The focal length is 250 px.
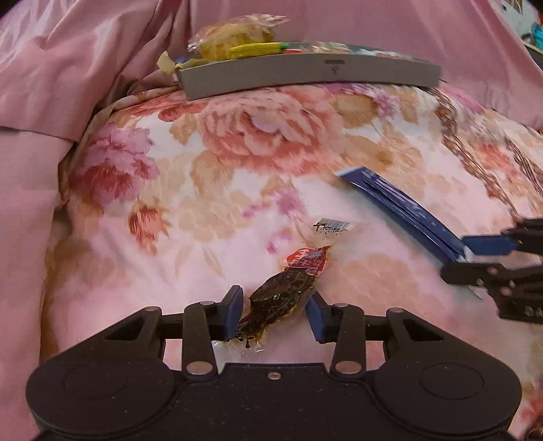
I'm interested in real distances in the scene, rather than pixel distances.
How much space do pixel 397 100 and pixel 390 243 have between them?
189mm

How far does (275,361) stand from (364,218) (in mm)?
137

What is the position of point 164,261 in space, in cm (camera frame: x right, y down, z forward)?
(-8.5, 2.1, 18.6)

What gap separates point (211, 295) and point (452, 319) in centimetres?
17.3

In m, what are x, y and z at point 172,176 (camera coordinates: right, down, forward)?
(-0.094, -0.053, 0.221)

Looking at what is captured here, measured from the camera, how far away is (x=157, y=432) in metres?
0.036

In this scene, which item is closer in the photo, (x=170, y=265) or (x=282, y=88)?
(x=170, y=265)

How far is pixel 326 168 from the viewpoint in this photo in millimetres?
242

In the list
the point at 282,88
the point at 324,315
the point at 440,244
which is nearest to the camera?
the point at 324,315

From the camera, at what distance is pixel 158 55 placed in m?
0.280

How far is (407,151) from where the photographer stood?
258mm

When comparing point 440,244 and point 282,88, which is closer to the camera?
point 440,244

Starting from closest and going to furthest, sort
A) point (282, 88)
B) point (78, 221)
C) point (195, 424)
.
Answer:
1. point (195, 424)
2. point (78, 221)
3. point (282, 88)

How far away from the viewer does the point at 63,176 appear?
0.203m

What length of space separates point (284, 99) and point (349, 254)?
6.55 inches

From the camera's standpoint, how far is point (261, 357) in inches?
5.29

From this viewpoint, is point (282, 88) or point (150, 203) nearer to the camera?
point (150, 203)

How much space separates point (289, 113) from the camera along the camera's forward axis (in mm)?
238

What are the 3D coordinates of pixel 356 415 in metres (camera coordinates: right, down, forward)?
(0.018, 0.040, 0.043)

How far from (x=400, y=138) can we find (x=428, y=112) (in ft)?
0.227

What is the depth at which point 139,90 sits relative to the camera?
260 millimetres

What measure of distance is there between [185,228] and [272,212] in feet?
0.244

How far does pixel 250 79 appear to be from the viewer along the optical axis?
22.9 cm
